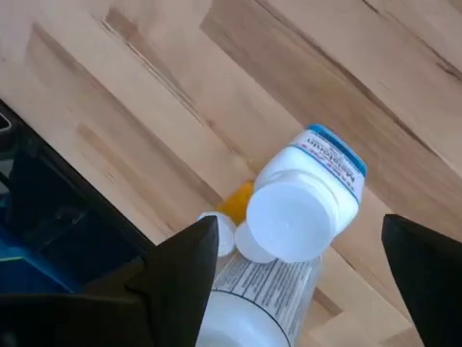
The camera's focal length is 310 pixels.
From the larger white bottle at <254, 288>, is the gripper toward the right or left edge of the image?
right
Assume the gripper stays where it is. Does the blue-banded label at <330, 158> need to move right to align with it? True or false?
false
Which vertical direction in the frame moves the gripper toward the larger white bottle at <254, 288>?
down
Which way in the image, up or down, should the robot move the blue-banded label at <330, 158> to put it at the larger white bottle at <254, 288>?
down
